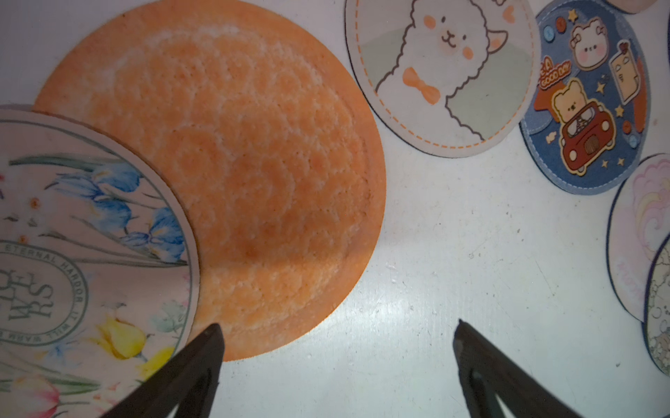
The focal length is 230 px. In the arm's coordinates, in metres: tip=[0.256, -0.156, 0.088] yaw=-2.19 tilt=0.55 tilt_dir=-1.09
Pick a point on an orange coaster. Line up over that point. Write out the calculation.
Orange coaster: at (203, 80)
Going straight down, the gripper lands at: (307, 284)
Error right in the image: about -0.066 m
Error up in the image: about 0.125 m
Image right, in the arm's axes = (cos(yaw), sin(yaw)) = (cos(-2.19), sin(-2.19)) = (-0.580, -0.814)
Image up, in the arm's axes = (-sin(yaw), cos(yaw)) = (0.814, -0.580)
Move = error right * image right + error up * image up = -0.066 * (-0.580, -0.814) + 0.125 * (0.814, -0.580) = (0.140, -0.019) m
New position = tip + move = (0.256, -0.156) + (0.140, -0.019) = (0.396, -0.175) m
Length of the move = sqrt(0.140^2 + (-0.019)^2) = 0.141 m
Already lined up (within 0.02 m)? 0.141 >= 0.02, so no
